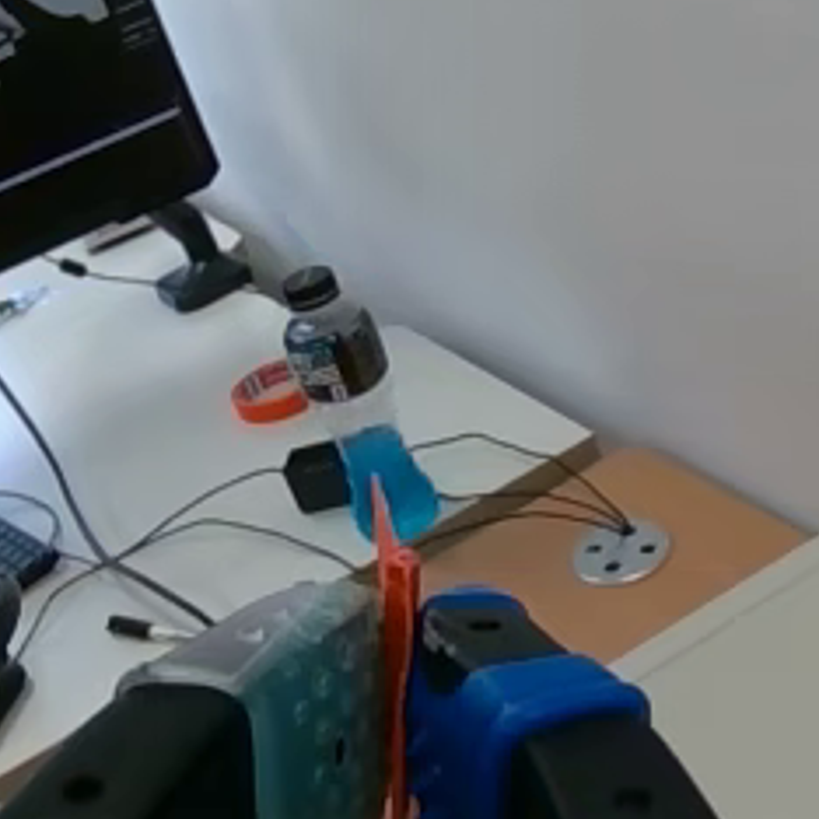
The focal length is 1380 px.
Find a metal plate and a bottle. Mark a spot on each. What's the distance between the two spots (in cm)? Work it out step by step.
Metal plate: pixel (607, 561), depth: about 101.2 cm
Bottle: pixel (337, 351), depth: about 99.4 cm
Offset in the image plane: about 24.8 cm
Depth offset = 101.2 - 99.4 = 1.8 cm
Total distance = sqrt(offset in the image plane^2 + depth offset^2) = sqrt(24.8^2 + 1.8^2) = 24.9 cm
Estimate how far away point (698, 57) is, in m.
0.815
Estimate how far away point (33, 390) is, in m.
1.514
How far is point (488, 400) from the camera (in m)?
1.225
